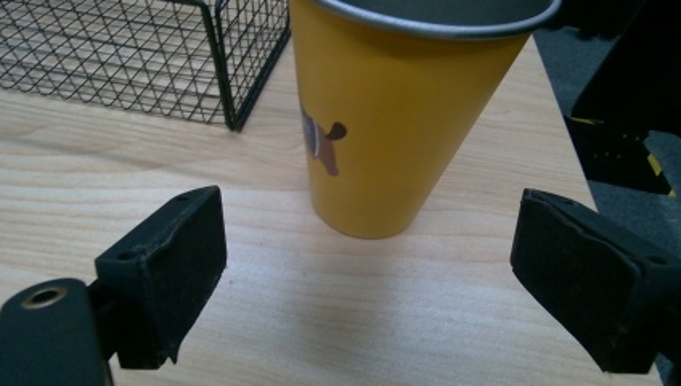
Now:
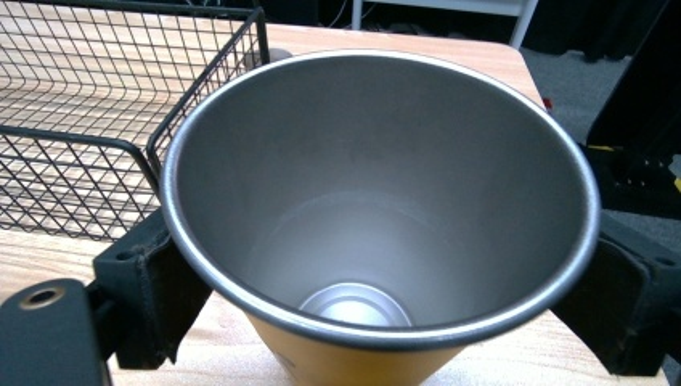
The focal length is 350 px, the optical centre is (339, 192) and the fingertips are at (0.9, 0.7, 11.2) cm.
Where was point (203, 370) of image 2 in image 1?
[246, 205]
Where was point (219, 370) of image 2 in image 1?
[259, 205]
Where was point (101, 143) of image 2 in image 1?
[178, 0]
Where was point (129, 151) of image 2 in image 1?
[201, 8]
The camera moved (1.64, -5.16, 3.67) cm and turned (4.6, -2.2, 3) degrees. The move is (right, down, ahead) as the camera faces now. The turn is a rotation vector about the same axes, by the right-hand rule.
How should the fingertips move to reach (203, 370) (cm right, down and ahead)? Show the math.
Same point in image 1: (246, 205)
Lens distortion: small
With the camera's turn undone = (246, 205) rotated by (-4.6, 2.2, -3) degrees = (261, 238)
Parallax in y = 238 - 370 = -132 px
Pixels from centre = 238 - 192 = 46 px
Depth = (focal length * move down - pixels from centre * move ahead) / parallax = (350 * (-5.16) - 46 * 3.67) / (-132) = (-1806 - 168.82) / (-132) = -1974.82 / (-132) = 15.0 cm
Right of the camera = (x - centre x) * depth / focal length = (203 - 339) * 15.0 / 350 = -5.8 cm
Down from the camera = (y - centre y) * depth / focal length = (370 - 192) * 15.0 / 350 = 7.6 cm
Offset = (right, down, depth) - fingertips = (-5.8, 7.6, 15.0) - (0.9, 0.7, 11.2) = (-6.7, 6.9, 3.8) cm
Between the fingers? no
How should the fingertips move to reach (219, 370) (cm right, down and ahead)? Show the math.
Same point in image 1: (259, 205)
Lens distortion: small
With the camera's turn undone = (259, 205) rotated by (-4.6, 2.2, -3) degrees = (274, 237)
Parallax in y = 237 - 370 = -133 px
Pixels from centre = 237 - 192 = 45 px
Depth = (focal length * move down - pixels from centre * move ahead) / parallax = (350 * (-5.16) - 45 * 3.67) / (-133) = (-1806 - 165.15) / (-133) = -1971.15 / (-133) = 14.8 cm
Right of the camera = (x - centre x) * depth / focal length = (219 - 339) * 14.8 / 350 = -5.1 cm
Down from the camera = (y - centre y) * depth / focal length = (370 - 192) * 14.8 / 350 = 7.5 cm
Offset = (right, down, depth) - fingertips = (-5.1, 7.5, 14.8) - (0.9, 0.7, 11.2) = (-6.0, 6.8, 3.6) cm
Between the fingers? no
